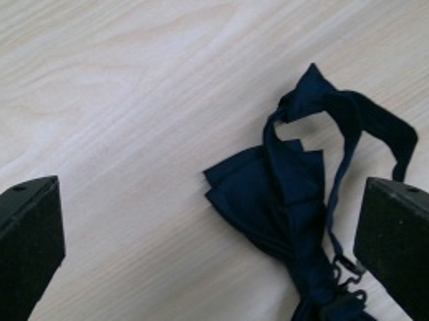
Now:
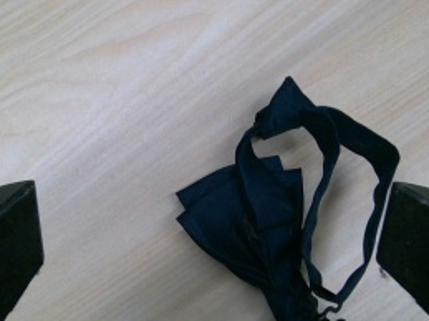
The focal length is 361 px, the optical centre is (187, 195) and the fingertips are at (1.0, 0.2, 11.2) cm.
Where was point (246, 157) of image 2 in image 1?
[271, 138]
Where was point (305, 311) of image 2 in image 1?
[328, 282]
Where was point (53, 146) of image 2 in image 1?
[84, 125]
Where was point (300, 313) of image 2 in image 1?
[323, 283]
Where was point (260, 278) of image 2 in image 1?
[285, 251]
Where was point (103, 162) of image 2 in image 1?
[132, 142]
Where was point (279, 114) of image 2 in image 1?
[304, 98]
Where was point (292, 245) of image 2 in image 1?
[316, 220]
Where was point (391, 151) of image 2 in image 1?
[410, 133]
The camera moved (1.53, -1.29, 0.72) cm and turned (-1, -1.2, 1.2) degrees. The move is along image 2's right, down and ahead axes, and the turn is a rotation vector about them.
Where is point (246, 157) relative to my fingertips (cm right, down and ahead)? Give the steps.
Same point in image 1: (271, 138)
Lens distortion: small
Corrected for the turn = (271, 138) rotated by (1, 1.2, -1.2) degrees = (278, 129)
Disparity in x = 278 − 246 = 32 px
Pixels from centre = 278 − 187 = 91 px
Depth = (focal length × move right − pixels from centre × move ahead) ÷ disparity = (361 × 1.53 − 91 × 0.72) ÷ 32 = (552.33 − 65.52) ÷ 32 = 486.81 ÷ 32 = 15.2 cm
Right of the camera = (x − centre x) × depth ÷ focal length = (246 − 187) × 15.2 ÷ 361 = 2.5 cm
Down from the camera = (y − centre y) × depth ÷ focal length = (157 − 195) × 15.2 ÷ 361 = -1.6 cm
From the fingertips = (right, down, depth) − fingertips = (2.5, -1.6, 15.2) − (1.0, 0.2, 11.2) = (1.5, -1.8, 4.0) cm
Would closing now pinch that exact spot? no
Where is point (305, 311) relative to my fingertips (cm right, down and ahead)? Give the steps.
Same point in image 1: (328, 282)
Lens distortion: small
Corrected for the turn = (328, 282) rotated by (1, 1.2, -1.2) degrees = (338, 273)
Disparity in y = 273 − 311 = -38 px
Pixels from centre = 273 − 195 = 78 px
Depth = (focal length × move down − pixels from centre × move ahead) ÷ disparity = (361 × (-1.29) − 78 × 0.72) ÷ (-38) = (-465.69 − 56.16) ÷ (-38) = -521.85 ÷ (-38) = 13.7 cm
Right of the camera = (x − centre x) × depth ÷ focal length = (305 − 187) × 13.7 ÷ 361 = 4.5 cm
Down from the camera = (y − centre y) × depth ÷ focal length = (311 − 195) × 13.7 ÷ 361 = 4.4 cm
From the fingertips = (right, down, depth) − fingertips = (4.5, 4.4, 13.7) − (1.0, 0.2, 11.2) = (3.5, 4.2, 2.5) cm
Would closing now pinch that exact spot? no
